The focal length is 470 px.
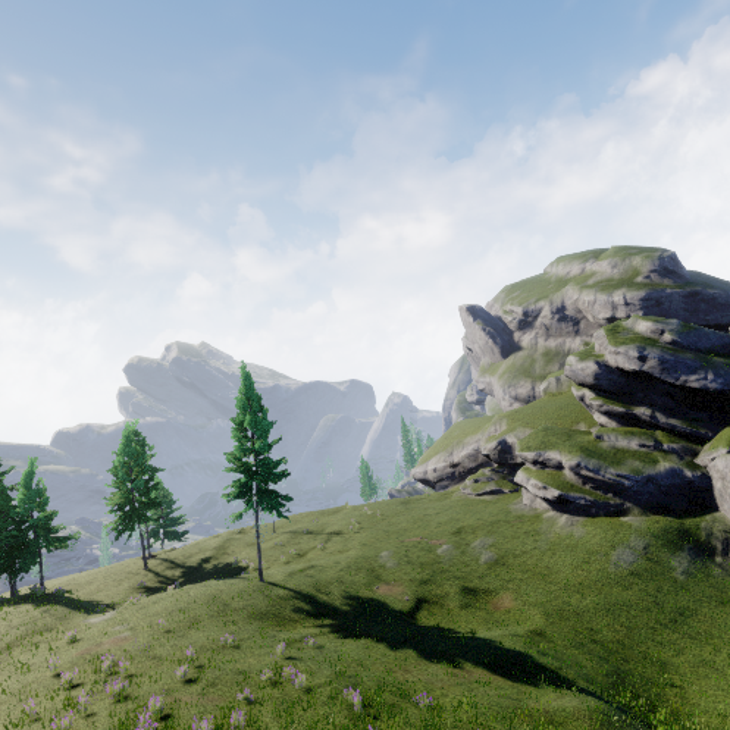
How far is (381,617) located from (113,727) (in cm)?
1521

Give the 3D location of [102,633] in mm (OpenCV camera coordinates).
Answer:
(-14534, 14951, 27407)

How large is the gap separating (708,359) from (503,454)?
22.1m

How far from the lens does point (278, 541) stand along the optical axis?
47.1m

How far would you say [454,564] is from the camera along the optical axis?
3487 centimetres

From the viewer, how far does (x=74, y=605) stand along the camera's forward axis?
3334cm

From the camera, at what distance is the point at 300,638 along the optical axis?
25.8 m

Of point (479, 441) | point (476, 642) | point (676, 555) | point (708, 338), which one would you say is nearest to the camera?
point (476, 642)

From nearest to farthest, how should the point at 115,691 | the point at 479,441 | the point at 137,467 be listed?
the point at 115,691
the point at 137,467
the point at 479,441

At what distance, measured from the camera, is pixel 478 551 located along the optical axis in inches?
1430

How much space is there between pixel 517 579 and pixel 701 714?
1265 centimetres

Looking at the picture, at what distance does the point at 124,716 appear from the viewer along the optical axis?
18.5 m

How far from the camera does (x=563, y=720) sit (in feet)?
59.4

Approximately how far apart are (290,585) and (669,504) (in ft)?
94.6

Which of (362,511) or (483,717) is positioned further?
(362,511)

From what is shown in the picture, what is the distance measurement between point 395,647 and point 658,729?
11.8 metres

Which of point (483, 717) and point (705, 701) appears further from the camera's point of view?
point (705, 701)

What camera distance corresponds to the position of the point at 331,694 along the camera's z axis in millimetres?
19048

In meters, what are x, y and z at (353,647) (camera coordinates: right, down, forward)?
(-0.52, 14.57, 24.84)

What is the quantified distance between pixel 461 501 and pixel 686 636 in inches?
957

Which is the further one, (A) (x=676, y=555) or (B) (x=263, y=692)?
(A) (x=676, y=555)

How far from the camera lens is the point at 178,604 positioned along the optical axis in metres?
30.3

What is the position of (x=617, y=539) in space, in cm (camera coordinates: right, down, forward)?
(1799, 1240, 3291)
